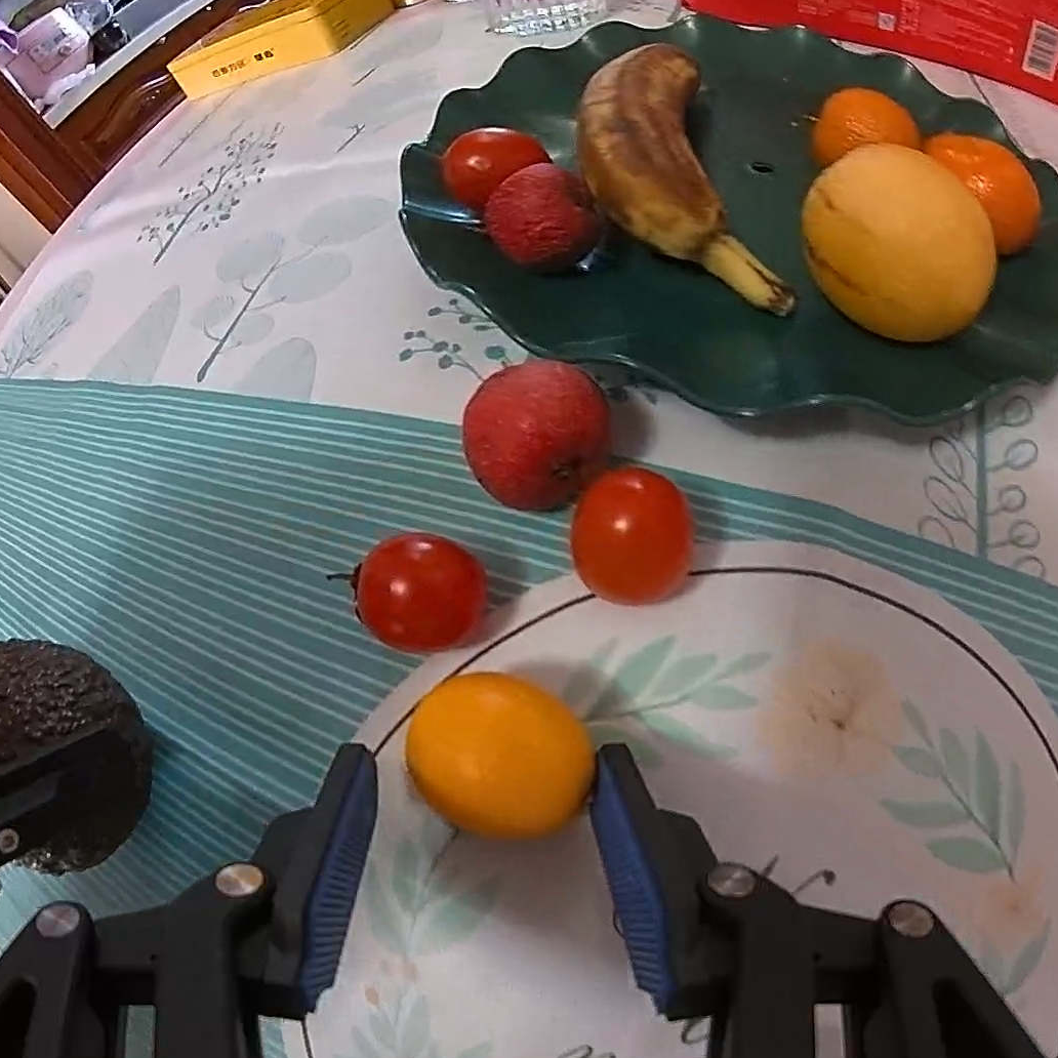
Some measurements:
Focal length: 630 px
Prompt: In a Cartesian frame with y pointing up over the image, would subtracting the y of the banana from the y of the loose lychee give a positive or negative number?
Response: negative

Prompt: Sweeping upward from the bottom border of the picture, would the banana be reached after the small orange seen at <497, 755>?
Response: yes

